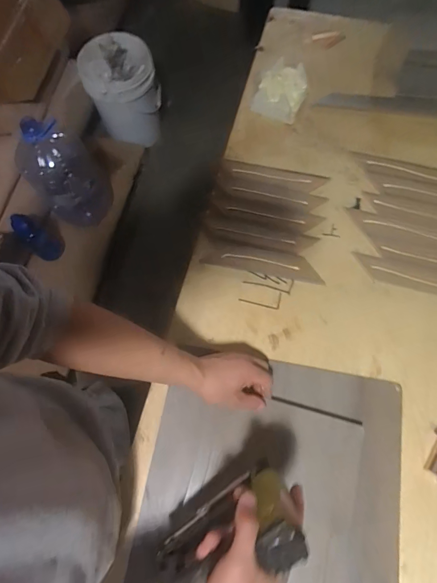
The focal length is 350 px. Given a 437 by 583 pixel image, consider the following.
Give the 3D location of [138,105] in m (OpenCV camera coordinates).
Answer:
(-0.345, -0.795, 1.491)

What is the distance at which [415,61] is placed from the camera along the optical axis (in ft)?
2.51

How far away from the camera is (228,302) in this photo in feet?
2.04

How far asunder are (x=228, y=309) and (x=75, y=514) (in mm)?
369

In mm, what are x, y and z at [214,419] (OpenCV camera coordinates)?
(-6, 204, 555)

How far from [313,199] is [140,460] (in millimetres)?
557

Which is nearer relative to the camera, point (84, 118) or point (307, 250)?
point (307, 250)

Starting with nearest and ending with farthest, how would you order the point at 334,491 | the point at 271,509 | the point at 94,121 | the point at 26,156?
1. the point at 271,509
2. the point at 334,491
3. the point at 26,156
4. the point at 94,121

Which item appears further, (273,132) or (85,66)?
(85,66)

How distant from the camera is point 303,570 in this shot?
1.544 feet

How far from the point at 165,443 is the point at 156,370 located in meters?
0.18

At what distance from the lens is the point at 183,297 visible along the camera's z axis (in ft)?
2.04

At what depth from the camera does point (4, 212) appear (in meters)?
1.29

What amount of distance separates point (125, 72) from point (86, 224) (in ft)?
2.14

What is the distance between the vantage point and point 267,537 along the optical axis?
12.43 inches

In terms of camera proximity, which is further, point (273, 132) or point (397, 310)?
point (273, 132)

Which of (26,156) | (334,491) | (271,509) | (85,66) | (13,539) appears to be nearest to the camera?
(13,539)

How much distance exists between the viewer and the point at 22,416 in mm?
316

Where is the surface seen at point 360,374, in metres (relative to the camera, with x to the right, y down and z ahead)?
(0.235, 0.137, 0.579)

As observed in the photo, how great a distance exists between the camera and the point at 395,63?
780mm

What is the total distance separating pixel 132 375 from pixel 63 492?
0.14 m

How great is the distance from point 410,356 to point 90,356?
50.7 cm

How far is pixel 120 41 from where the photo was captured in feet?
4.72
